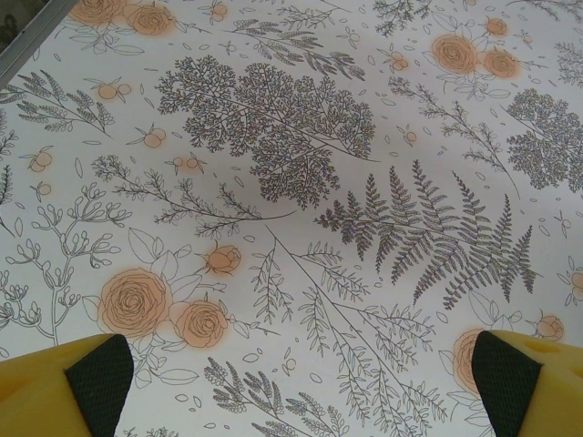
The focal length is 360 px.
The camera's distance to pixel x=557, y=198 comes out to 10.5 in.
The camera sees the flowered desk near x=272, y=137 at a depth of 9.8 in.
The z-distance from the camera to pixel x=15, y=57 is 9.4 in.
The depth of pixel x=272, y=200 is 9.2 in.
The depth of pixel x=466, y=368 is 8.7 in.
